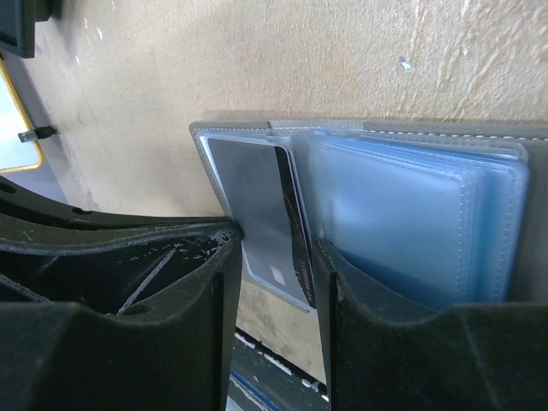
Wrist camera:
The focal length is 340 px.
Operator: distance from camera to the surface at x=270, y=208?
(A) 15.7 centimetres
(B) 29.0 centimetres
Robot: A
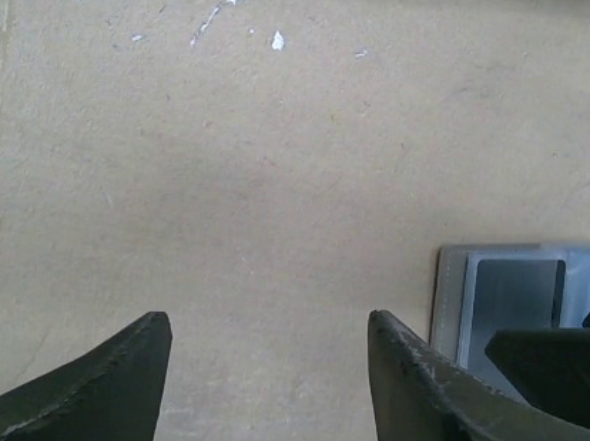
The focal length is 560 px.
Operator: distance from camera to the surface at x=80, y=406?
(A) 8.4 centimetres
(B) 2.4 centimetres
(C) 4.5 centimetres
Robot: A
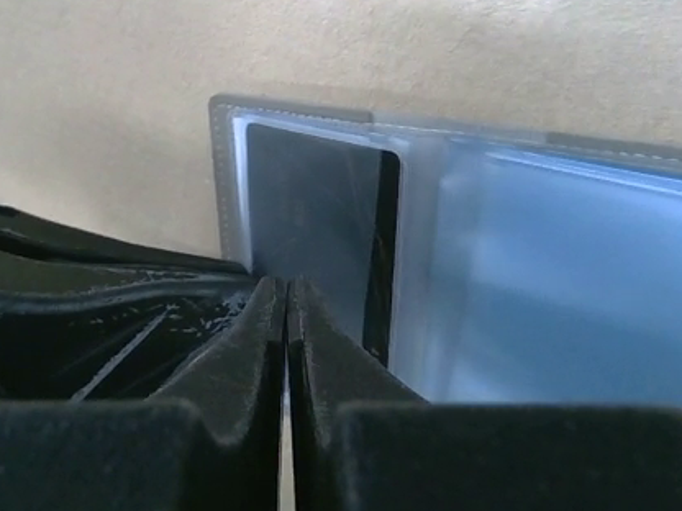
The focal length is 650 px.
Operator: distance from camera to the surface at x=117, y=85?
(A) 22.9 centimetres
(B) 5.4 centimetres
(C) 11.1 centimetres
(D) 2.6 centimetres
Robot: A
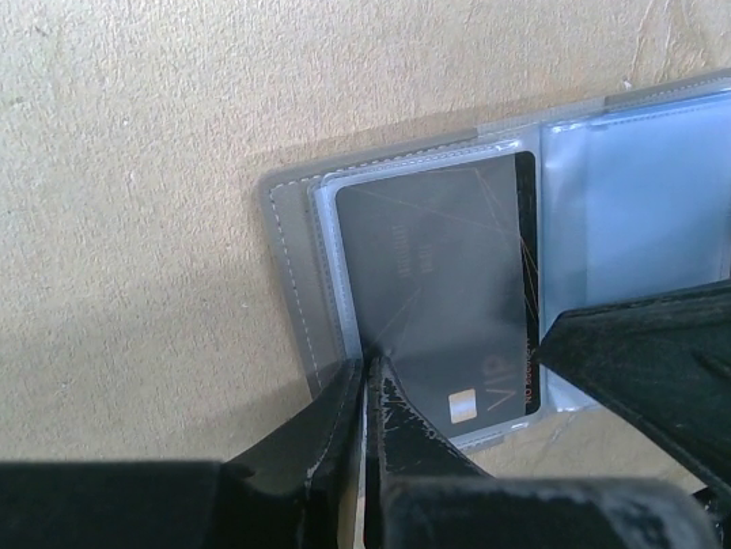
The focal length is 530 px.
Operator: distance from camera to the surface at x=3, y=428?
(A) 13.1 centimetres
(B) 23.4 centimetres
Robot: A
